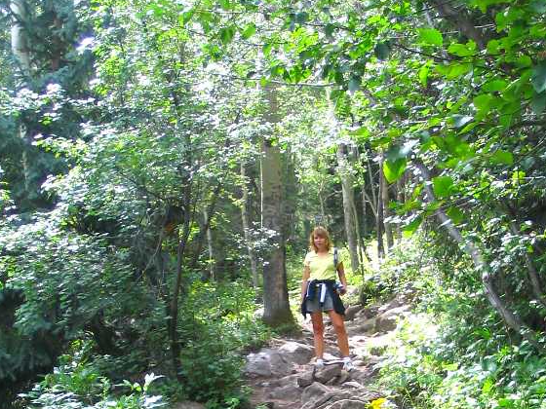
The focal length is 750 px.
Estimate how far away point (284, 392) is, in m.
10.270
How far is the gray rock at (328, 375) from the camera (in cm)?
1028.9
